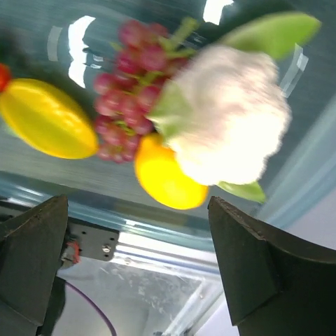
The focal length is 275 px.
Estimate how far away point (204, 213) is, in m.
0.36
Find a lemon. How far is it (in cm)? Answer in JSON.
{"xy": [165, 174], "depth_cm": 24.7}
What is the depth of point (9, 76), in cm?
23.3
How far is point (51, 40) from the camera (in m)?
0.24
